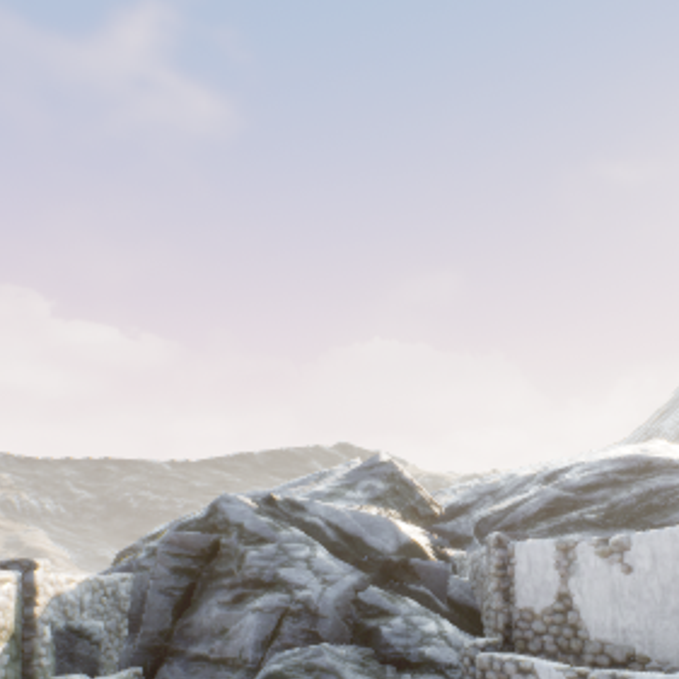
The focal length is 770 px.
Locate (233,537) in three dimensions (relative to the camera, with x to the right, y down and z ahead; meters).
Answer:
(-2.27, 4.61, 17.36)

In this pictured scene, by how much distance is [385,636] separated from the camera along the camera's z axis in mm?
14614

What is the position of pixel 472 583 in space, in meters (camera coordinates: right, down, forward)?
(3.10, 5.79, 17.01)

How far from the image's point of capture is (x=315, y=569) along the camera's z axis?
16.1 metres

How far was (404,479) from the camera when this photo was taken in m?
26.1

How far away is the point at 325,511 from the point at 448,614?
4012 mm

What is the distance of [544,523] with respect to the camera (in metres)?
23.2

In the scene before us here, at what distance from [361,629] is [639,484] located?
13636 millimetres

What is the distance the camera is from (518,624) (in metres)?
13.7

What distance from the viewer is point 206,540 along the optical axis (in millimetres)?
17723

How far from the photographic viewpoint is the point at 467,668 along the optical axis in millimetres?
13507

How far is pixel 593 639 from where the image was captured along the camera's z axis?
1181cm

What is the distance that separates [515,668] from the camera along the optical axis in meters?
12.2

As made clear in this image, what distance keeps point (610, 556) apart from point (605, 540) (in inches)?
11.9

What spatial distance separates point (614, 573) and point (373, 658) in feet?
17.6

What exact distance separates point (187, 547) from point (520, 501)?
1178 cm

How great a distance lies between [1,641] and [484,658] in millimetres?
7999

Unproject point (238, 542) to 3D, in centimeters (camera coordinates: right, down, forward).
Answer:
(-216, 469, 1723)
